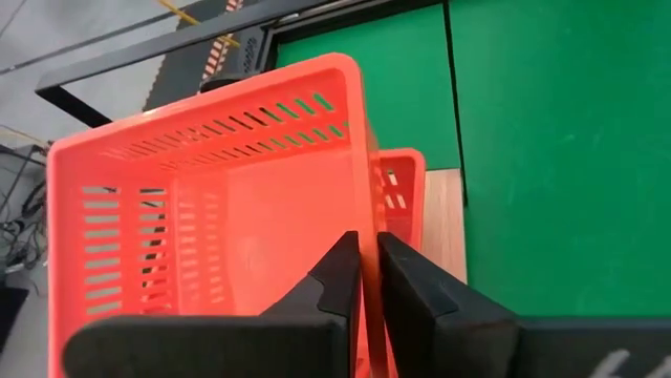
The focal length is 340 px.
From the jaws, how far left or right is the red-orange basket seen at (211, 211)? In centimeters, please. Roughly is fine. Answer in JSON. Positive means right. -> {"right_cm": -9}
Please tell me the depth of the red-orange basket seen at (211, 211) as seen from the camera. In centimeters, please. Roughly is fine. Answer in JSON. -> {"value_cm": 20}
